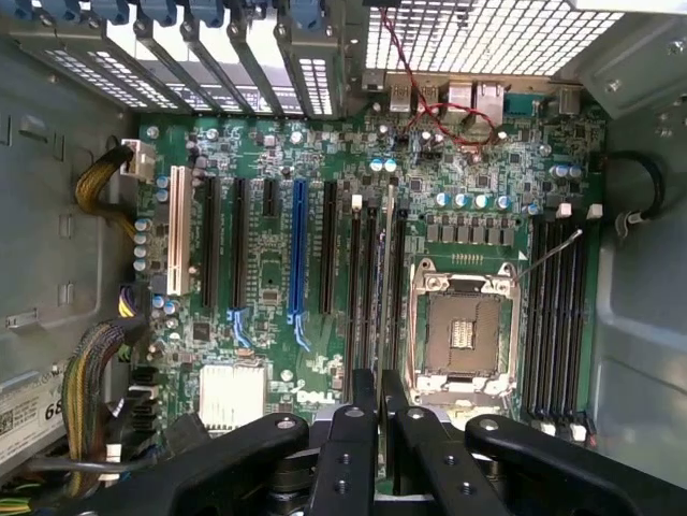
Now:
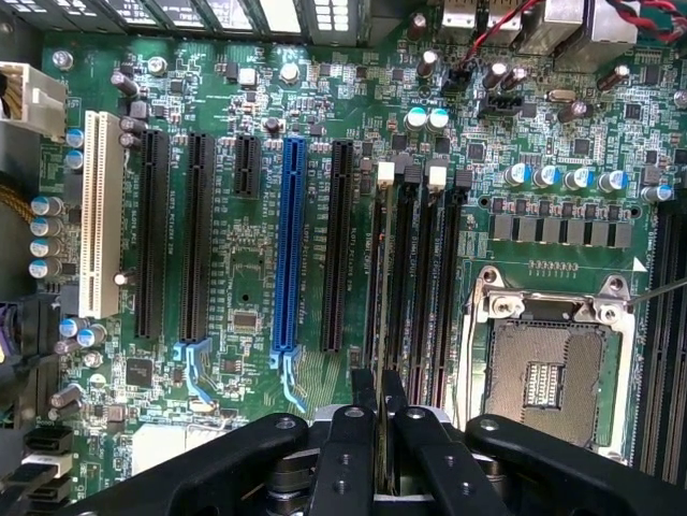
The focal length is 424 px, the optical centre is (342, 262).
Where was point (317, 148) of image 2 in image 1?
[314, 185]
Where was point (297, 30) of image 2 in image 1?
[300, 111]
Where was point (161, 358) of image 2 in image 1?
[216, 321]
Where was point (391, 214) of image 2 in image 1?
[362, 226]
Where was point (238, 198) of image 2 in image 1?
[265, 217]
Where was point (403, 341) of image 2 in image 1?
[371, 307]
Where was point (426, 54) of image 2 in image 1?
[381, 127]
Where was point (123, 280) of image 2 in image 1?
[195, 270]
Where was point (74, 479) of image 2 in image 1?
[160, 402]
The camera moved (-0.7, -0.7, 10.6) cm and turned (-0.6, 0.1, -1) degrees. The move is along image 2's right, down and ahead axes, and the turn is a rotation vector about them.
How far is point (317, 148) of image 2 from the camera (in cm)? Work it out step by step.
Match in image 1: (314, 185)
Lens distortion: small
Without the rotation = (314, 185) rotated by (0.6, -0.1, 1) degrees = (315, 180)
Disparity in y = 180 − 148 = 32 px
Pixels from centre = 180 − 262 = -82 px
Depth = (focal length × move down − pixels from centre × move ahead) ÷ disparity = (424 × (-0.7) − (-82) × 10.6) ÷ 32 = (-296.8 − (-869.2)) ÷ 32 = 572.4 ÷ 32 = 17.9 cm
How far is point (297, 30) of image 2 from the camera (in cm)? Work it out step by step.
Match in image 1: (300, 111)
Lens distortion: small
Without the rotation = (300, 111) rotated by (0.6, -0.1, 1) degrees = (302, 105)
Disparity in y = 105 − 30 = 75 px
Pixels from centre = 105 − 262 = -157 px
Depth = (focal length × move down − pixels from centre × move ahead) ÷ disparity = (424 × (-0.7) − (-157) × 10.6) ÷ 75 = (-296.8 − (-1664.2)) ÷ 75 = 1367.4 ÷ 75 = 18.2 cm
